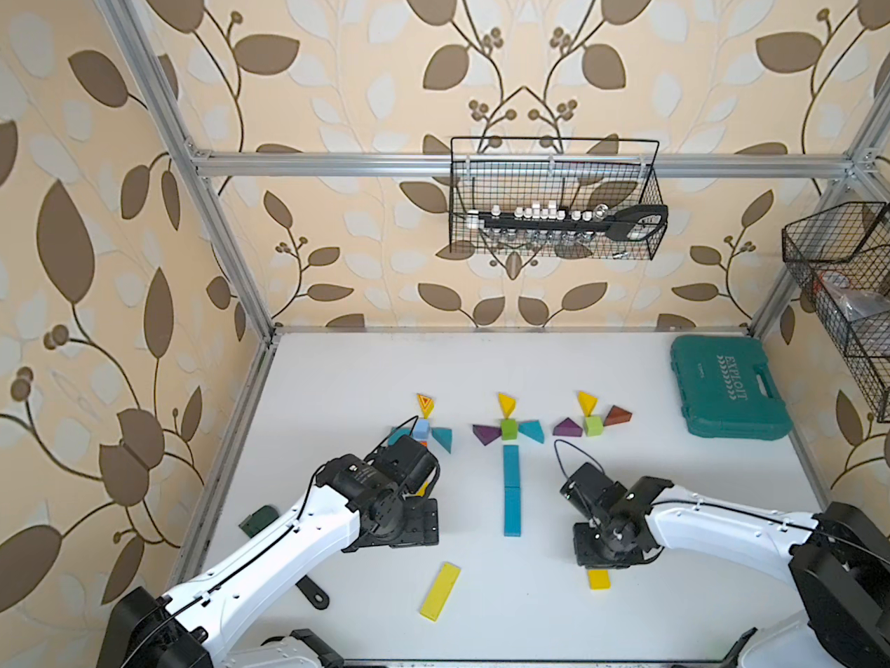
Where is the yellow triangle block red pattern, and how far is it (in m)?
(426, 404), 1.064 m
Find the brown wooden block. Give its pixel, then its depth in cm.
(617, 415), 104.4 cm
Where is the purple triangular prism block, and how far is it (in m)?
(486, 433), 1.034 m
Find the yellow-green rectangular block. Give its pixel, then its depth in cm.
(442, 587), 85.8 cm
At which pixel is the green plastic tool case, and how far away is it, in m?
(726, 387), 1.057 m
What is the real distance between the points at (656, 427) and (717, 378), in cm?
17.3
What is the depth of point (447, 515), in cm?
100.7
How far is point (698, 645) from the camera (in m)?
0.802
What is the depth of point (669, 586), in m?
0.866
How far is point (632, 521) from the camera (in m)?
0.636
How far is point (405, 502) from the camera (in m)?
0.738
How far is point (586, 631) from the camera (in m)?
0.849
